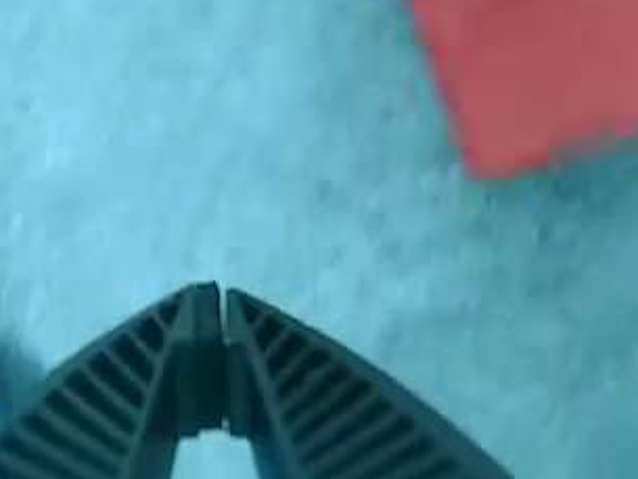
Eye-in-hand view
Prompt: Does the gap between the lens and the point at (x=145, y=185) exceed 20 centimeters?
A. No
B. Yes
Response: B

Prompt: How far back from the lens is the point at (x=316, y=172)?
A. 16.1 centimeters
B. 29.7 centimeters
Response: B

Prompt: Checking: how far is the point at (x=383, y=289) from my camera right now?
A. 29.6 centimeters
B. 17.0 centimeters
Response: A

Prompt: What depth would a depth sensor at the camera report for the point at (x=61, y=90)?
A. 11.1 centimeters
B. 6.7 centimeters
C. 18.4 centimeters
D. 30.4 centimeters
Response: D

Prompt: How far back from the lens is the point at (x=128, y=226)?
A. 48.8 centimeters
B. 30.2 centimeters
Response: B

